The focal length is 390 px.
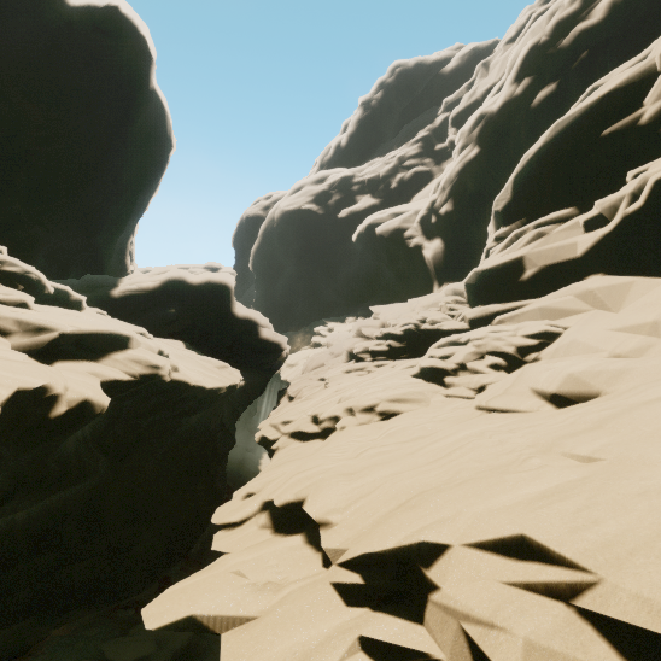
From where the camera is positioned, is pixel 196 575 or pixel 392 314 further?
pixel 392 314

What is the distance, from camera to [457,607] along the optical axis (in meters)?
3.01

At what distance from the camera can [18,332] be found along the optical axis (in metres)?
8.42

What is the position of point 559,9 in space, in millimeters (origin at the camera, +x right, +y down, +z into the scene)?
(18504, -25957, 33600)

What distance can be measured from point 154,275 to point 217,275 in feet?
15.5

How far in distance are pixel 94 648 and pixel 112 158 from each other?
32.8m

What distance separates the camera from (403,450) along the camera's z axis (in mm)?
7995

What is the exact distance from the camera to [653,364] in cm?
814

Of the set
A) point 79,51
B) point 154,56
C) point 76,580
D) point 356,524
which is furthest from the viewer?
point 154,56

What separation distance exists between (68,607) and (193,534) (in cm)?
551

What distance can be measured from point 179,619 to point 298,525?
2587 mm

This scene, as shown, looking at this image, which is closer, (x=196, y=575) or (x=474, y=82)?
(x=196, y=575)

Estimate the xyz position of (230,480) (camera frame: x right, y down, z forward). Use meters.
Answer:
(-7.96, 12.06, 29.89)

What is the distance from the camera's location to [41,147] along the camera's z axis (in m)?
28.5

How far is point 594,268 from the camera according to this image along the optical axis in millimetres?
13440

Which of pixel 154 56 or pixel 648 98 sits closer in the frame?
pixel 648 98

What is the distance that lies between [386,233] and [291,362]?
17.8 m

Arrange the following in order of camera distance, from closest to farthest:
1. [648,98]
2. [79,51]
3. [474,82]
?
[648,98] < [79,51] < [474,82]

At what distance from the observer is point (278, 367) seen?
27.7m

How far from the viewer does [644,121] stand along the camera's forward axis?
13824mm

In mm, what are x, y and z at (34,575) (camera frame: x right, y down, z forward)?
(-8424, 6998, 10310)

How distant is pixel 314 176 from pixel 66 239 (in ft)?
163

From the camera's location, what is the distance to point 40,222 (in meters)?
30.2
